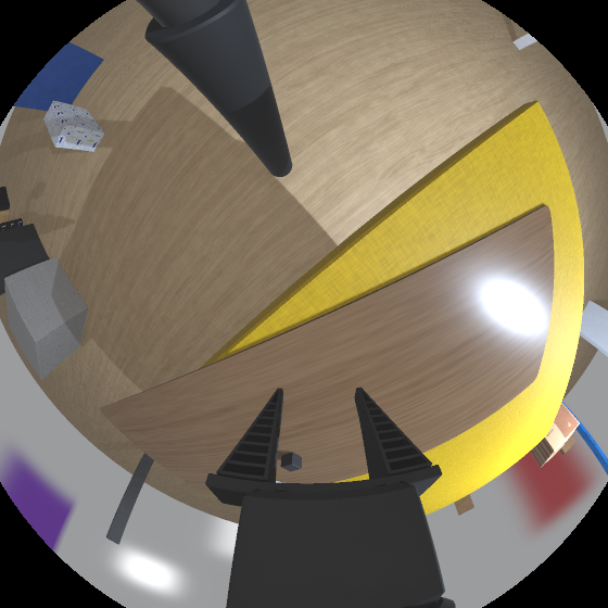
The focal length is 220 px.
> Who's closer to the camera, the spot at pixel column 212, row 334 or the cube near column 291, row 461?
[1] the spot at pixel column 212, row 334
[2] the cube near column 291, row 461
[2] the cube near column 291, row 461
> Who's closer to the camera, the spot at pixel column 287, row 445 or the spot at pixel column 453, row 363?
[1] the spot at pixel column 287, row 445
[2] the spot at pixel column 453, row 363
[2] the spot at pixel column 453, row 363
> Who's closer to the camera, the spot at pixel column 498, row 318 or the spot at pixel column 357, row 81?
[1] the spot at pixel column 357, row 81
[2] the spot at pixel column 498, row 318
[2] the spot at pixel column 498, row 318
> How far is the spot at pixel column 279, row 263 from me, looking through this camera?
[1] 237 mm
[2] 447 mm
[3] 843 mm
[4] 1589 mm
[3] 843 mm
